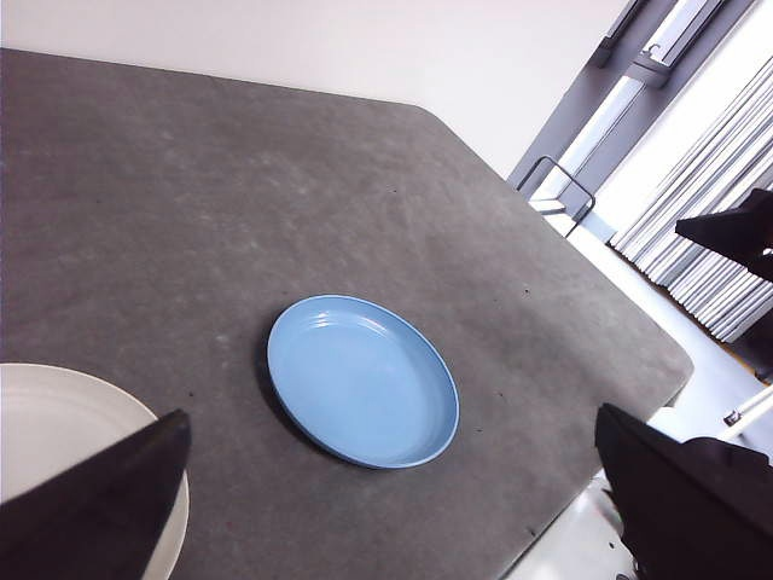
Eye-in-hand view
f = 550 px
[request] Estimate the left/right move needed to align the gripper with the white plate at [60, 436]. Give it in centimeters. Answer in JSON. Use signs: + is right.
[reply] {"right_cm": -23}
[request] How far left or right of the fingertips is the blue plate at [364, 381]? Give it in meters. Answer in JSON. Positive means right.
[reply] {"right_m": -0.03}
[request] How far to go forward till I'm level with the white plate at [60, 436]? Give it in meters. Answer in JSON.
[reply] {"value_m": 0.21}
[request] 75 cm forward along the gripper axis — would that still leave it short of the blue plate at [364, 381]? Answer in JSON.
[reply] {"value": false}
